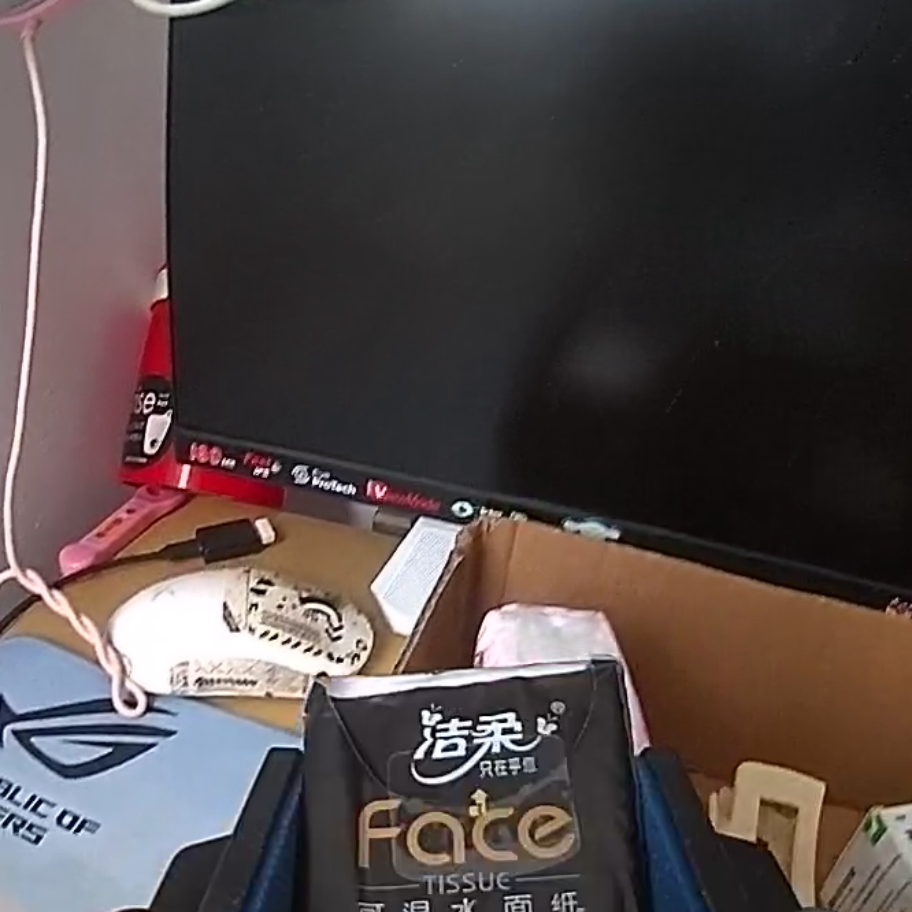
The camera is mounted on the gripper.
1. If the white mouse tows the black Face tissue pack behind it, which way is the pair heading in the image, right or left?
left
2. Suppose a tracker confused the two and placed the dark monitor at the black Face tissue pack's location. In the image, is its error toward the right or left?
left
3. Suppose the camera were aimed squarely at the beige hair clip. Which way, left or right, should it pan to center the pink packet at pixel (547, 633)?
left
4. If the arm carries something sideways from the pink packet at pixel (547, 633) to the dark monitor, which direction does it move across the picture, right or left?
right
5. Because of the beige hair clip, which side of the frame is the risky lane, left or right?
right
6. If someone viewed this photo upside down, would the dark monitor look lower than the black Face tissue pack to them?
yes
